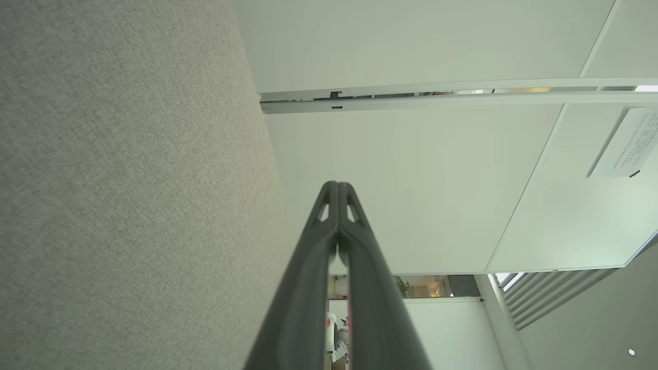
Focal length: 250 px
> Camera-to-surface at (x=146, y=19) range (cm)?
Its depth is about 17.4 centimeters.
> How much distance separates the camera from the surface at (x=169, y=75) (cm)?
19.9 centimeters or so.
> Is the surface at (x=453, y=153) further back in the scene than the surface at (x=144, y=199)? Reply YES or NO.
YES.
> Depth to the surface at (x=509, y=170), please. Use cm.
Around 86.5 centimeters.
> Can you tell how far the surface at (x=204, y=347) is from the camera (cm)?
Its depth is about 24.9 centimeters.
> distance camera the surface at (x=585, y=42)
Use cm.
I'd estimate 62.8 centimeters.
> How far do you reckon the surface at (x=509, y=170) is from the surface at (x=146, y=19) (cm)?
Roughly 103.6 centimeters.
